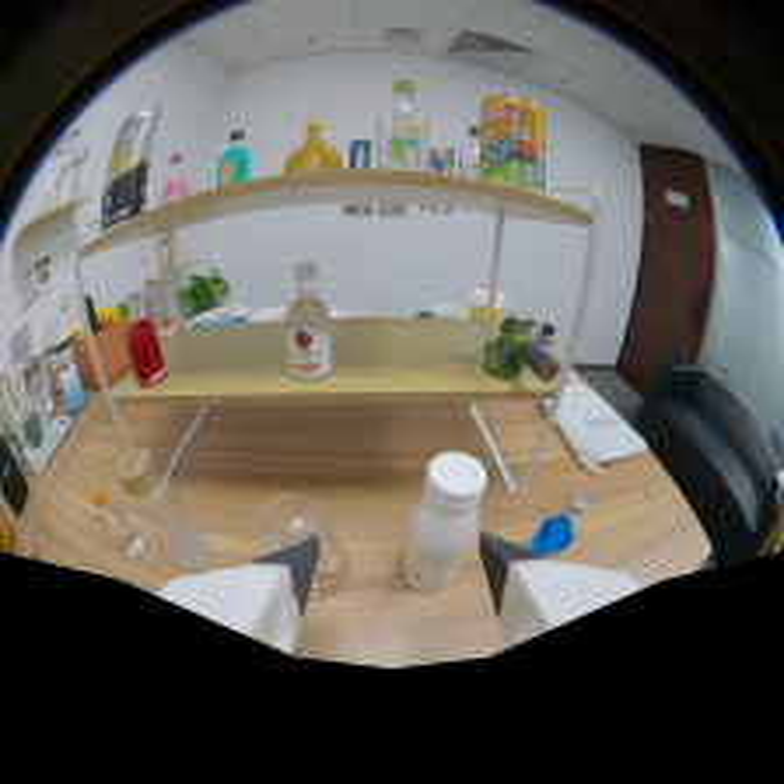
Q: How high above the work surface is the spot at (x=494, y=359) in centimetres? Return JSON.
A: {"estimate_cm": 18.0}
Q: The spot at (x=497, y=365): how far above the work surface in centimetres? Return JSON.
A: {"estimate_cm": 17.5}
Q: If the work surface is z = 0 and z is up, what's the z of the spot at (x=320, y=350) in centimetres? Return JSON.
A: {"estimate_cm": 18.9}
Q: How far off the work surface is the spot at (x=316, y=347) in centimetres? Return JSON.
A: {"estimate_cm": 19.2}
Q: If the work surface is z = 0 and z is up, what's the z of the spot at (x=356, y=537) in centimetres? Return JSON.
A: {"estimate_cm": 0.0}
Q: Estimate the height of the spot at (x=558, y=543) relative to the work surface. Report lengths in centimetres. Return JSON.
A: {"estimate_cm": 4.9}
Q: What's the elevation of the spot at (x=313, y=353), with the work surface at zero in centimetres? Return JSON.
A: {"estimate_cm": 18.7}
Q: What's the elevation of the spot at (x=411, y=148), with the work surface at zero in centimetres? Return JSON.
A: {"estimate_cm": 35.3}
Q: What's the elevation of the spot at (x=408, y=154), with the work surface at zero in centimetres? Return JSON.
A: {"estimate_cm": 34.7}
